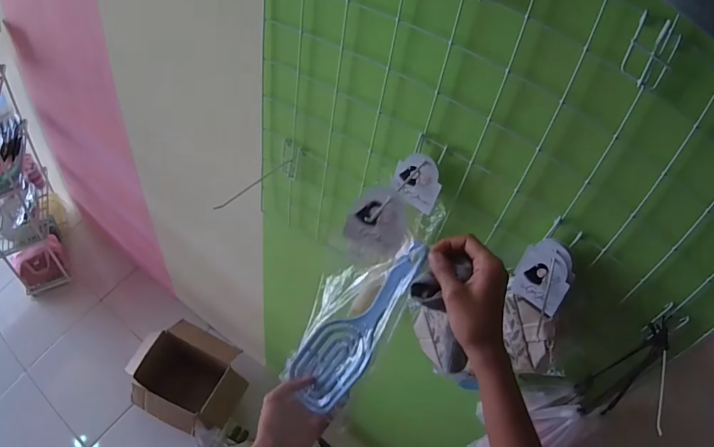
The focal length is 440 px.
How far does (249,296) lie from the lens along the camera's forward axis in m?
1.135

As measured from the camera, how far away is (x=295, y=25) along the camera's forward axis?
48.3 cm

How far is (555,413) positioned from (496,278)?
28.2 cm

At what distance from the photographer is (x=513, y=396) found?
1.123 feet

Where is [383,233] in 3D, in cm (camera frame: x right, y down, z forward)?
(2.7, 0.9, 43.7)

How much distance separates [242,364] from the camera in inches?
45.24

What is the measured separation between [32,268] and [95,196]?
370 mm

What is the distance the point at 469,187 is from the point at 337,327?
221 millimetres

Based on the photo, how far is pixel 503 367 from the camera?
1.165ft

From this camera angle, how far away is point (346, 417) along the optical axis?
3.966ft

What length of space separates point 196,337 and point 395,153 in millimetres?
937

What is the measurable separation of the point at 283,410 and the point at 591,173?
0.408 m

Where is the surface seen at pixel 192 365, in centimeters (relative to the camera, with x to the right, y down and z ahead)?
(-49.4, 42.8, 121.4)

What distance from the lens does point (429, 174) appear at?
50.0 cm

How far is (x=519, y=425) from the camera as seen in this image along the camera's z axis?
32.9 centimetres

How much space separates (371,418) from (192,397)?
0.599m

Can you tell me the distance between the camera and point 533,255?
45.8 centimetres

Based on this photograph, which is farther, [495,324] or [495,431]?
[495,324]

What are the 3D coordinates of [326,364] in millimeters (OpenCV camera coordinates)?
(-32, 153, 460)
